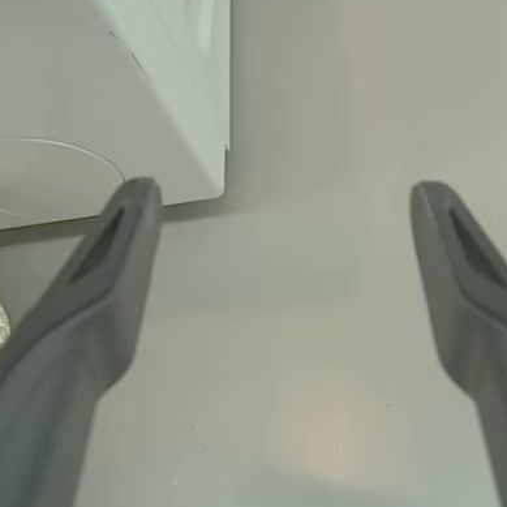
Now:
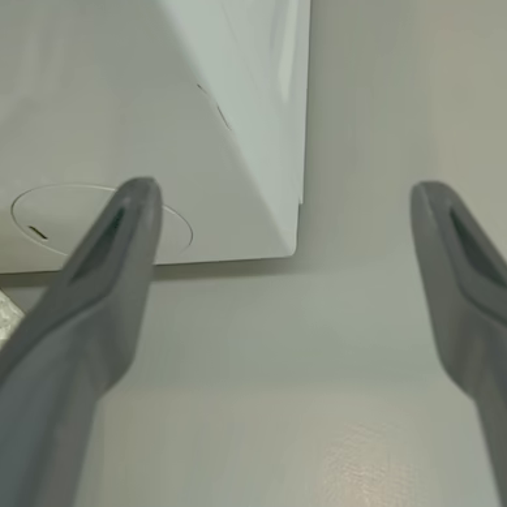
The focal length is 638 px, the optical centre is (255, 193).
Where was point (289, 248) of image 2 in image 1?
[219, 190]
